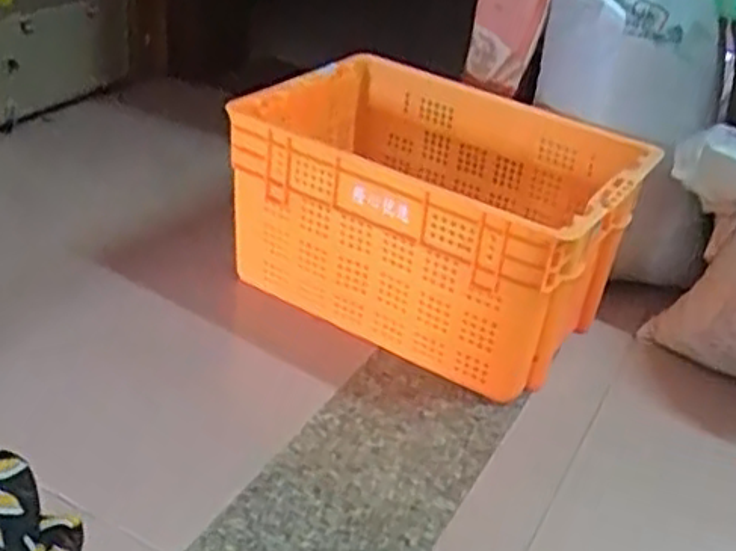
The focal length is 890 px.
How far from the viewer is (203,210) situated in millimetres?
1881

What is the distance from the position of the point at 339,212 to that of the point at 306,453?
36.5cm

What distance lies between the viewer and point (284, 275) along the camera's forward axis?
1502 millimetres

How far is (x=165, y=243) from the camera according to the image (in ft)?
6.164

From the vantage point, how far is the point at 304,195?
4.472ft

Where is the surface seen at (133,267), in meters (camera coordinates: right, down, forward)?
(-0.496, -0.016, 1.900)

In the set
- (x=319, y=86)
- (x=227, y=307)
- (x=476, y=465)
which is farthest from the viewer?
(x=227, y=307)

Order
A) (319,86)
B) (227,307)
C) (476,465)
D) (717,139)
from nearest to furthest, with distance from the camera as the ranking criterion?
(476,465)
(717,139)
(319,86)
(227,307)

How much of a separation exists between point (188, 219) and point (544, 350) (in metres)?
0.891

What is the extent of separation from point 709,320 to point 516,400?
1.291ft

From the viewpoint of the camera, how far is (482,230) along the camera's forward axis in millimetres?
1218

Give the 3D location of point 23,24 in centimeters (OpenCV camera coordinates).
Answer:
(-69.5, -50.6, 182.5)

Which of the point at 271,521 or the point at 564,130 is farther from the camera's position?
the point at 564,130

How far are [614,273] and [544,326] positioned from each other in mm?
541

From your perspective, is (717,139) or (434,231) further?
(717,139)

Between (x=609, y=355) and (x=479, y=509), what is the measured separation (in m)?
0.440

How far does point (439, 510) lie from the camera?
1173 millimetres

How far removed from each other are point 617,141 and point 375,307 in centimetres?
48.7

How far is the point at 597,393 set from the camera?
1.475 meters

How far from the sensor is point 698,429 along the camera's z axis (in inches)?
55.80

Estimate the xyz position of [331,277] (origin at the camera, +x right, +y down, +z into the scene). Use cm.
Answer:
(-5.8, 0.3, 142.7)

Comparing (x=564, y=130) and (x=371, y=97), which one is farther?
(x=371, y=97)

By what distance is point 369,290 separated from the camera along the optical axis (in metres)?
1.402
